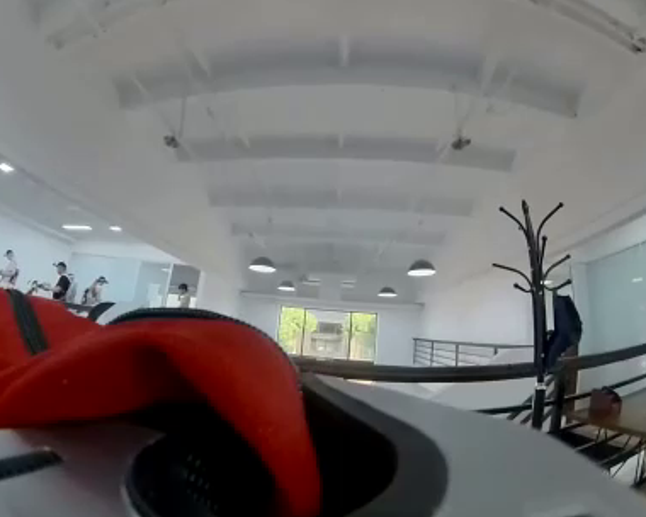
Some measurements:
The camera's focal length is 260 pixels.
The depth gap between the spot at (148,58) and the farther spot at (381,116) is four feet.
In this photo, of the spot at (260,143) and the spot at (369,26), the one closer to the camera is the spot at (369,26).
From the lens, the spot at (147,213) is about twelve feet away.
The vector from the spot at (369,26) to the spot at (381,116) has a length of four feet.
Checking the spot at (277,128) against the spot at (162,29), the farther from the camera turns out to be the spot at (277,128).
